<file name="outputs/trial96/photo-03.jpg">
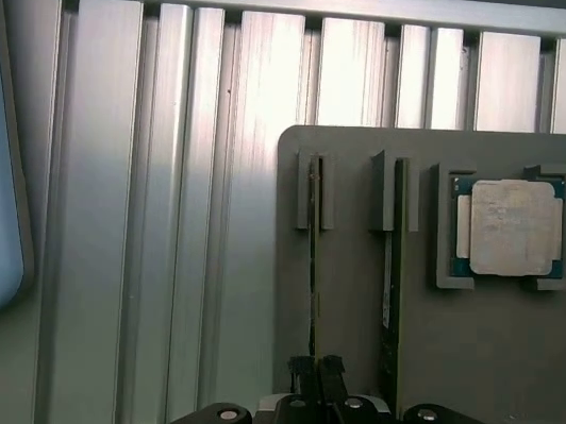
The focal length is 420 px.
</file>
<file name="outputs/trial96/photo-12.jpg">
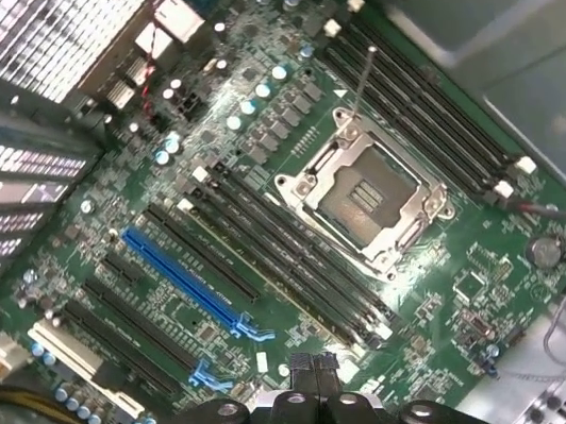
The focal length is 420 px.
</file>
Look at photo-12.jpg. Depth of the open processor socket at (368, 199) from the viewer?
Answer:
About 27 centimetres.
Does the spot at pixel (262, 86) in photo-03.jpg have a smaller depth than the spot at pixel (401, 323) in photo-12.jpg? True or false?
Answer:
True.
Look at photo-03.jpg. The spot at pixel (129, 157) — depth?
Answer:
About 21 centimetres.
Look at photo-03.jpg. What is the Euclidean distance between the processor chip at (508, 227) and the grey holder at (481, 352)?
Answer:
About 6 centimetres.
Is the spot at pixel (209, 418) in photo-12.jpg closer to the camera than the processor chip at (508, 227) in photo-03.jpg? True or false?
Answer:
True.
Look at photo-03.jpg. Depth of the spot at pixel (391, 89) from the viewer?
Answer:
About 21 centimetres.
